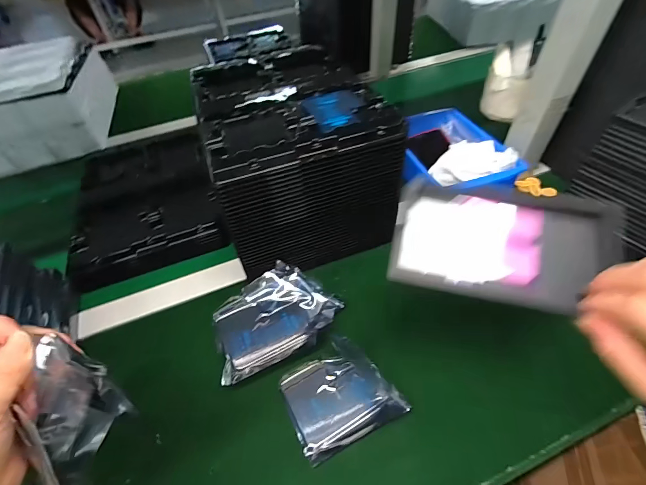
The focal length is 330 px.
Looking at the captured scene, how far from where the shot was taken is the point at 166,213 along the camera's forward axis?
494mm

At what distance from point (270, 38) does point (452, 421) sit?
36.29 inches

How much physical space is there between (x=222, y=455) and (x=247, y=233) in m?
0.228

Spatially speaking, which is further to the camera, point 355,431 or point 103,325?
point 103,325

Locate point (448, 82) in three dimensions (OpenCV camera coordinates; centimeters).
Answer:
(34.5, -43.8, 89.8)

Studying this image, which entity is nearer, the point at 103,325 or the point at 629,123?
the point at 629,123

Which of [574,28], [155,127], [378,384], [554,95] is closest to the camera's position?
[378,384]

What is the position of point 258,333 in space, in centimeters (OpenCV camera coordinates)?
(-7.3, 10.2, 36.8)

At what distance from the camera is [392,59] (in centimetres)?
80.8

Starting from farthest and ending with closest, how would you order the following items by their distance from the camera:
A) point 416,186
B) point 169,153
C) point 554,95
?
1. point 169,153
2. point 554,95
3. point 416,186

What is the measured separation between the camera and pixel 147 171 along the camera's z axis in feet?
1.817

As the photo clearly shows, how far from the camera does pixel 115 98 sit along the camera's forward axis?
830 mm

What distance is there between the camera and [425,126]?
1.976 ft

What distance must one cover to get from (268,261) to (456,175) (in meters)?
0.292

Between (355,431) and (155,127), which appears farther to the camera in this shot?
(155,127)

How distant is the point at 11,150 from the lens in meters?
0.623

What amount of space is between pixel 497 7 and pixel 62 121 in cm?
105.5

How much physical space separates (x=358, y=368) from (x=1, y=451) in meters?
0.276

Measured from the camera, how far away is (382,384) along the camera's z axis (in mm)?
334

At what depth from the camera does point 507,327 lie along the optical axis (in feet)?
1.205

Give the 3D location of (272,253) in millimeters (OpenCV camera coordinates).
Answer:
(-62, 13, 403)

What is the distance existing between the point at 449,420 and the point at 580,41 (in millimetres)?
454

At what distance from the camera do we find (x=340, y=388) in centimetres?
33.8
